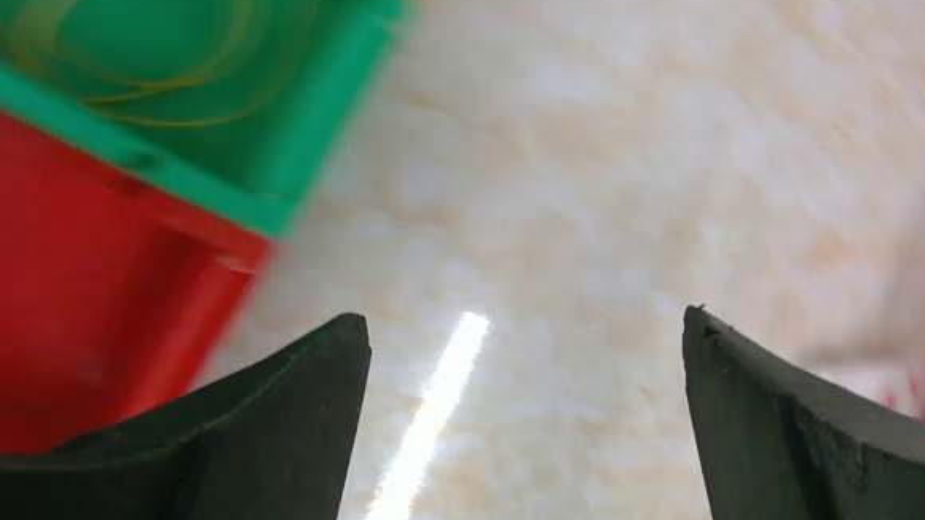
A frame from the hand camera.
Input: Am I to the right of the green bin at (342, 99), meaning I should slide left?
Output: Yes
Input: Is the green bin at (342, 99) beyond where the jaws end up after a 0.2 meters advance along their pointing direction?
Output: No
